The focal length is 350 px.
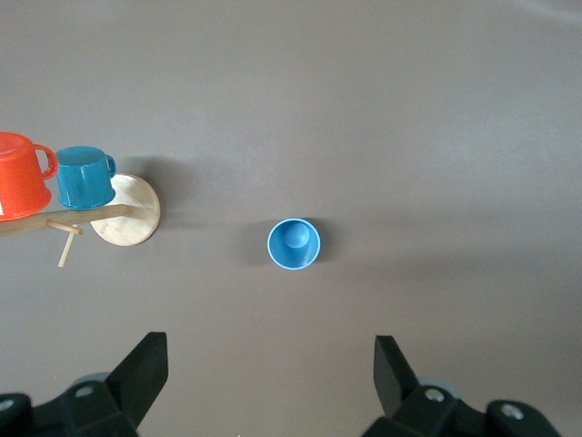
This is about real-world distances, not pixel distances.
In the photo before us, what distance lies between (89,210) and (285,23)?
1.433ft

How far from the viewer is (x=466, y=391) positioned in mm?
653

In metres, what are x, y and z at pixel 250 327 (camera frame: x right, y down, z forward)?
(-0.080, 0.194, 0.654)

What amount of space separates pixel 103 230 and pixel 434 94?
2.060 feet

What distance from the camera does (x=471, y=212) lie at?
0.62 m

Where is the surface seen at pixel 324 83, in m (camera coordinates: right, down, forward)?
(0.052, -0.237, 0.600)

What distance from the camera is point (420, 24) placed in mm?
585

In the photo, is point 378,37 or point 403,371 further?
point 378,37

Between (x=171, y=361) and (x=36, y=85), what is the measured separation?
55.6 centimetres

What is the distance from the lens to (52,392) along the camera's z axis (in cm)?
68.2

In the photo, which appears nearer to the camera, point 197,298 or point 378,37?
point 378,37

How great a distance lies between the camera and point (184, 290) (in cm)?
65.0

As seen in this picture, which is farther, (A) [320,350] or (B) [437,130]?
(A) [320,350]

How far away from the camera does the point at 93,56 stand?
23.96 inches

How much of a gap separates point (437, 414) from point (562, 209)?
674 millimetres

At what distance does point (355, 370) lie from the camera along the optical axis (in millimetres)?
656

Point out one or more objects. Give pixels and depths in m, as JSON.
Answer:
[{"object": "blue cup", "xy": [295, 244], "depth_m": 0.630}]

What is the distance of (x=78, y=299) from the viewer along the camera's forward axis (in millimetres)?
659
